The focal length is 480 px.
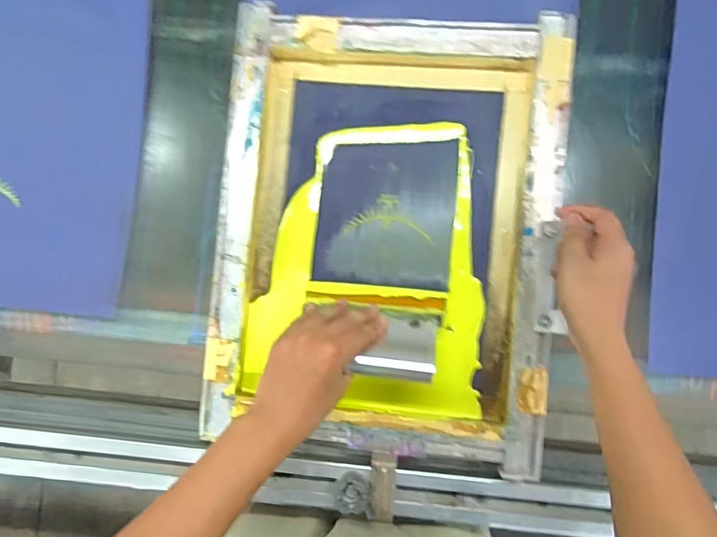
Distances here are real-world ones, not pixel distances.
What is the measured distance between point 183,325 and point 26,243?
40.2 centimetres

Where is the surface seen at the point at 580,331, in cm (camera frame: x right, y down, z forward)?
(20.2, 5.8, 43.2)

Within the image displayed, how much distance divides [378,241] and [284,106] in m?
0.198

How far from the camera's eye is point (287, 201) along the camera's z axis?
1.914 feet

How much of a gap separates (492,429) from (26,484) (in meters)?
1.478

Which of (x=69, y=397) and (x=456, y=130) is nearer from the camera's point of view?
(x=456, y=130)

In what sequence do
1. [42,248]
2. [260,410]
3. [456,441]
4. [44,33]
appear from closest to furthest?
[260,410] → [456,441] → [44,33] → [42,248]

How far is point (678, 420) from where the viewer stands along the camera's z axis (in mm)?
541

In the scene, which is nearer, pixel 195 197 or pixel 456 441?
pixel 456 441

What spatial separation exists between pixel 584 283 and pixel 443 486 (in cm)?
28.6

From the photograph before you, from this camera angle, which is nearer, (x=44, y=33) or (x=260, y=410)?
(x=260, y=410)

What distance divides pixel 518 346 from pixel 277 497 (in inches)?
12.74

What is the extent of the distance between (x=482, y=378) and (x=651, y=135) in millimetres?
352

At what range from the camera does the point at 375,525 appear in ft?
1.883

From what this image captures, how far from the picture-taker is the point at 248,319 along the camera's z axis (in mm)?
570

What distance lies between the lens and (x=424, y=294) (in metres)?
0.546

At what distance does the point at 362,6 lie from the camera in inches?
24.70

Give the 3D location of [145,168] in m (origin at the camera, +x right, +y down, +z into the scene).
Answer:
(-0.255, -0.119, 0.594)

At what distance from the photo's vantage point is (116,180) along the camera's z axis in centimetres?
83.5

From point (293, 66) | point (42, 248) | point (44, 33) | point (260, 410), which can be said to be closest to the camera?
point (260, 410)

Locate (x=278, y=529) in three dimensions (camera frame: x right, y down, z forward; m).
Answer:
(-0.101, 0.330, 0.600)

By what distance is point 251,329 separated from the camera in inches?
22.31

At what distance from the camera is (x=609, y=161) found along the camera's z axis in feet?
1.937
